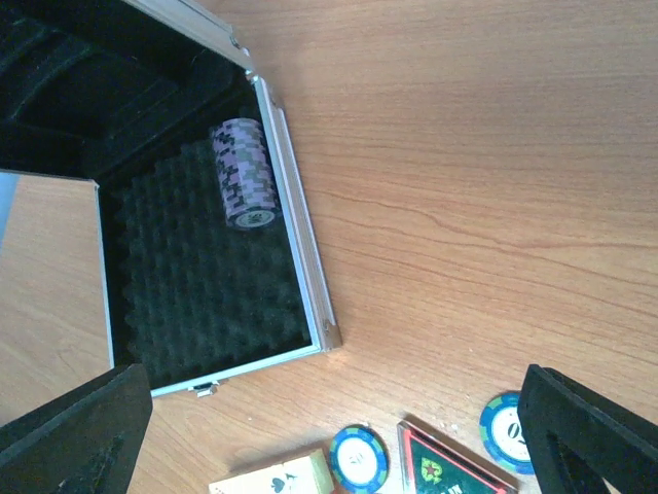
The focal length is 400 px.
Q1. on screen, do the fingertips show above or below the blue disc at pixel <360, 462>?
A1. Above.

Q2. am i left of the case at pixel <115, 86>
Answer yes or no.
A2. No.

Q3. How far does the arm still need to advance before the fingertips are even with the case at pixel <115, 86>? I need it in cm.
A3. 25 cm.

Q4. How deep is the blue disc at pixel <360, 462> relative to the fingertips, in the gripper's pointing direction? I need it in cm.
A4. 10 cm.

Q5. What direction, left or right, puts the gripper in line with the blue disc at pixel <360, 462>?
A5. Right.

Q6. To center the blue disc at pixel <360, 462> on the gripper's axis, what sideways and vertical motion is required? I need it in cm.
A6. Right by 2 cm and down by 16 cm.

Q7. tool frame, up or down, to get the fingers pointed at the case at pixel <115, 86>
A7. Up.

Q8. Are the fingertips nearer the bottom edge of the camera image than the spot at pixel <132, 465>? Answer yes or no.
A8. No.

